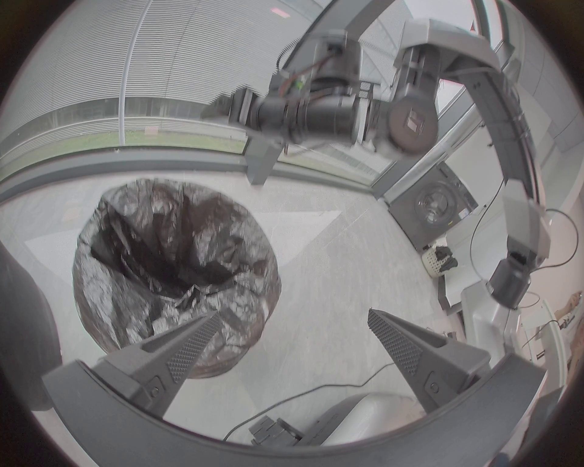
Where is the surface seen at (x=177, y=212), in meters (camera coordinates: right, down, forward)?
(-0.163, -0.031, 0.193)

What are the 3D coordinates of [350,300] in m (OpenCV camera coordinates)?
(0.241, 0.272, 0.602)

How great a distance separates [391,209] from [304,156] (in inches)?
58.36

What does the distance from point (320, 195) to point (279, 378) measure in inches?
35.57

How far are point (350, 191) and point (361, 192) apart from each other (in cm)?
28.9

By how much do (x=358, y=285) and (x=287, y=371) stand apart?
1.587 ft

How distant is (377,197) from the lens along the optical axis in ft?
5.468

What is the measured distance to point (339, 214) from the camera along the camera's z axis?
0.952 m

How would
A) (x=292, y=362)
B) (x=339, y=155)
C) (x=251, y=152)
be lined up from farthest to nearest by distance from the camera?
(x=339, y=155) → (x=251, y=152) → (x=292, y=362)

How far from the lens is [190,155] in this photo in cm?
49.3

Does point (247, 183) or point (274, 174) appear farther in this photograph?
point (274, 174)

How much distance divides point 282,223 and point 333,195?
593mm

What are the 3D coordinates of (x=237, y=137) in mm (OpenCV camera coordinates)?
(-235, -414, 590)

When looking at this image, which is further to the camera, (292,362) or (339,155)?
(339,155)

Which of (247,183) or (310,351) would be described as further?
(247,183)

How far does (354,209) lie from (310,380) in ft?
3.556

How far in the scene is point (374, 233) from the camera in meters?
1.131

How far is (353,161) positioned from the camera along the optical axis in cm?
113.1

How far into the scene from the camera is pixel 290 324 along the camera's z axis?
17.13 inches

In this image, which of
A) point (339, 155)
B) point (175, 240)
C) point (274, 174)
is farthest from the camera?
point (339, 155)

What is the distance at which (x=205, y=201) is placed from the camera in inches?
8.09

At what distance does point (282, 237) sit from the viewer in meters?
0.582

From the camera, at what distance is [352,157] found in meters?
1.061
